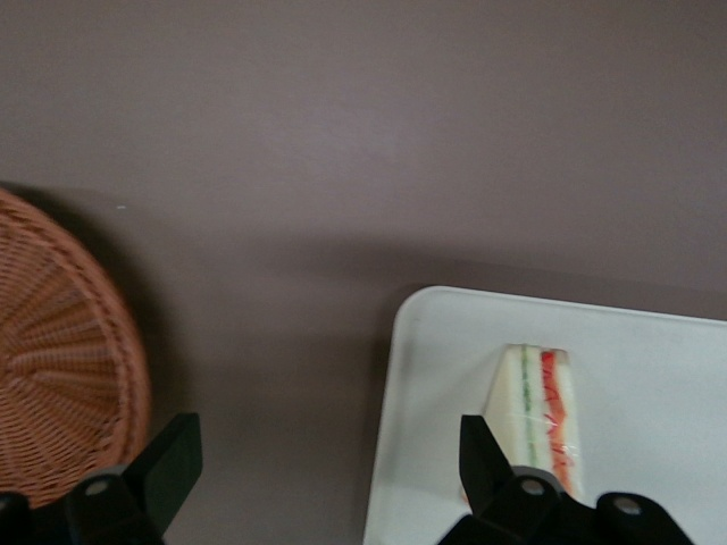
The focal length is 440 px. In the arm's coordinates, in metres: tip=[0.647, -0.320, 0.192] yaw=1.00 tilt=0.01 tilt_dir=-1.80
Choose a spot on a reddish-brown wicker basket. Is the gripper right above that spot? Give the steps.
Reddish-brown wicker basket: pixel (74, 377)
Spot straight below the gripper: (352, 304)
Offset right in the picture ≈ -0.220 m
Offset up in the picture ≈ -0.055 m
Picture right, in the arm's axes = (cos(yaw), sin(yaw)) = (cos(1.00), sin(1.00)) = (0.540, 0.841)
Picture up, in the arm's axes = (-sin(yaw), cos(yaw)) = (-0.841, 0.540)
Move = offset right · picture right + offset up · picture up = -0.220 · (0.540, 0.841) + (-0.055) · (-0.841, 0.540) = (-0.073, -0.215) m
New position = tip + move = (0.647, -0.320) + (-0.073, -0.215) = (0.574, -0.535) m
Length of the move = √((-0.073)² + (-0.215)²) = 0.227 m
Lined up (within 0.02 m)? 0.227 ≥ 0.02, so no
